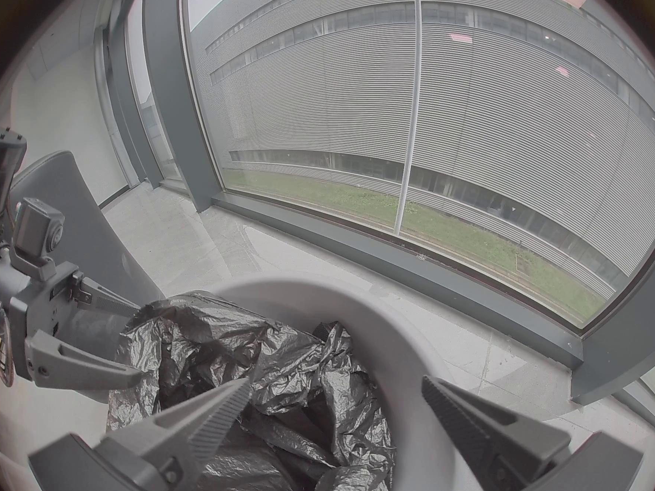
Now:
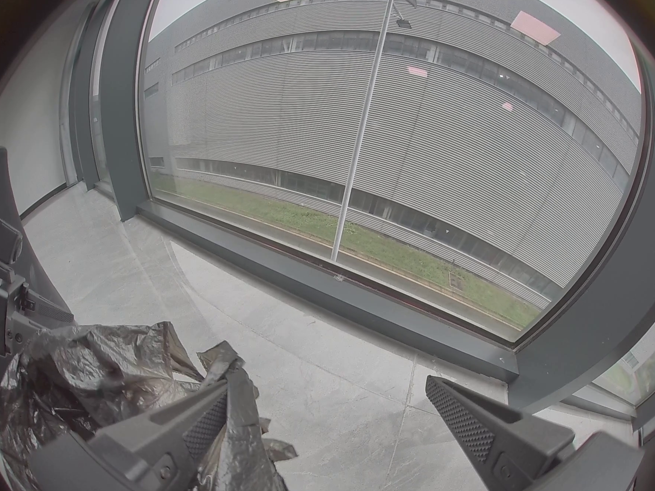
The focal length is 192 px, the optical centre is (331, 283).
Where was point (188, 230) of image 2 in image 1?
[269, 216]
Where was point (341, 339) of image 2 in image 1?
[424, 315]
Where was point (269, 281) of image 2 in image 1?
[354, 261]
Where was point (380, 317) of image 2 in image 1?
[461, 295]
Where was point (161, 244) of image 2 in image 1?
[243, 230]
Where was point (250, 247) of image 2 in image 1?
[333, 229]
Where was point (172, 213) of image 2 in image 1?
[250, 202]
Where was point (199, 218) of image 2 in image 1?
[278, 204]
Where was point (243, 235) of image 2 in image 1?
[325, 219]
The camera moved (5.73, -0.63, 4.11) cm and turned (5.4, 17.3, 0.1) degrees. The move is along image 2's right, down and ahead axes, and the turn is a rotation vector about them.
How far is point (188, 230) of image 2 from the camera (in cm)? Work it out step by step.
Match in image 1: (269, 216)
Lens distortion: too large to triangulate
Depth by eye ≈ 48.3 cm
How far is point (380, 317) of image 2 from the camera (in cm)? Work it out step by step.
Match in image 1: (461, 295)
Lens distortion: too large to triangulate
Depth by eye ≈ 37.1 cm
